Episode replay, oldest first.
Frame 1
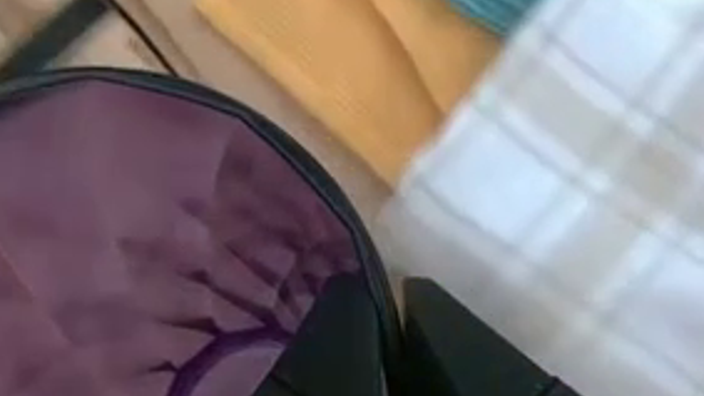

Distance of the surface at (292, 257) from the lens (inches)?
5.0 inches

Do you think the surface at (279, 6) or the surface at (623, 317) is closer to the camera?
the surface at (623, 317)

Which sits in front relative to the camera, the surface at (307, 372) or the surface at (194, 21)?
the surface at (307, 372)

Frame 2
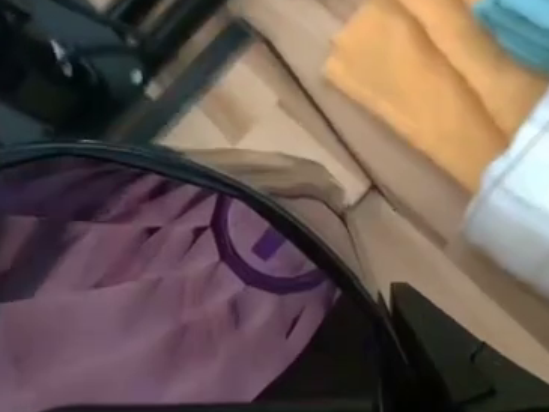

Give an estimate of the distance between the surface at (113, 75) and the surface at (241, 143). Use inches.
4.7 inches

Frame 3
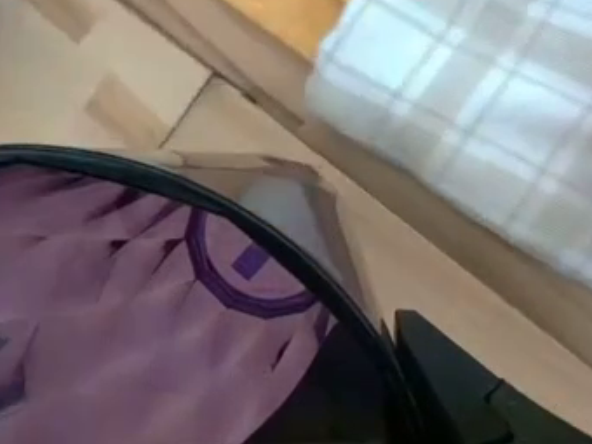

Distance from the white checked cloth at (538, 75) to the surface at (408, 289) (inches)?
4.7 inches

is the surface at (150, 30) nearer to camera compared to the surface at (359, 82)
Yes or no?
no

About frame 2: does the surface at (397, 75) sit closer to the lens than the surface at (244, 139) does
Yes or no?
yes

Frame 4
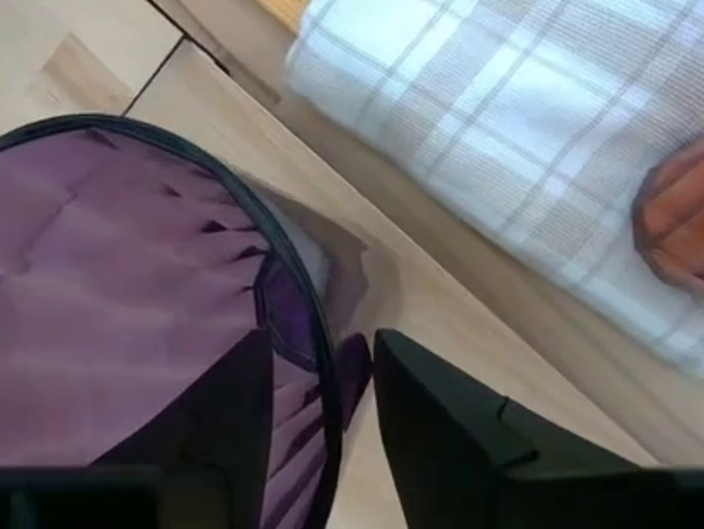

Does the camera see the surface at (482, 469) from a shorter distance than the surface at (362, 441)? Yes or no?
yes

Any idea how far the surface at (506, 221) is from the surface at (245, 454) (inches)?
7.8 inches

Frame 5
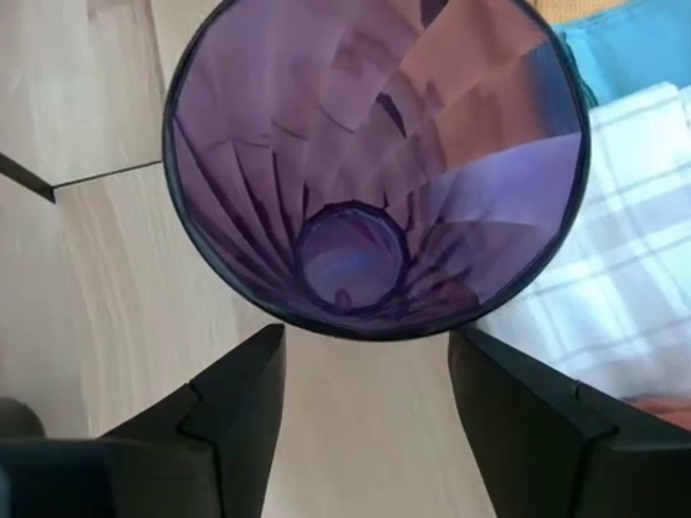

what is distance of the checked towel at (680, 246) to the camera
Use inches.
10.3 inches

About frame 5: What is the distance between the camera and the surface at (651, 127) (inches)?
10.6 inches

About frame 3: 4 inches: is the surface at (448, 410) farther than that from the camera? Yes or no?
no

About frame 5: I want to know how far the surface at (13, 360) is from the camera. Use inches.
10.9 inches

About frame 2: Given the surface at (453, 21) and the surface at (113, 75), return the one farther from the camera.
the surface at (113, 75)

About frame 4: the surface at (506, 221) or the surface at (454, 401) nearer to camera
the surface at (454, 401)

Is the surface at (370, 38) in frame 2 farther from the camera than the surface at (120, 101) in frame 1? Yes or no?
yes

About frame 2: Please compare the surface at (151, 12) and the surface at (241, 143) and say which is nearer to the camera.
the surface at (241, 143)

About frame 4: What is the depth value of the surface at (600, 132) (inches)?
9.3 inches

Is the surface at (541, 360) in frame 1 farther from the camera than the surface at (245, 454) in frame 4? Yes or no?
yes

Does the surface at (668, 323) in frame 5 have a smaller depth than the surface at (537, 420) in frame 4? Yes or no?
no

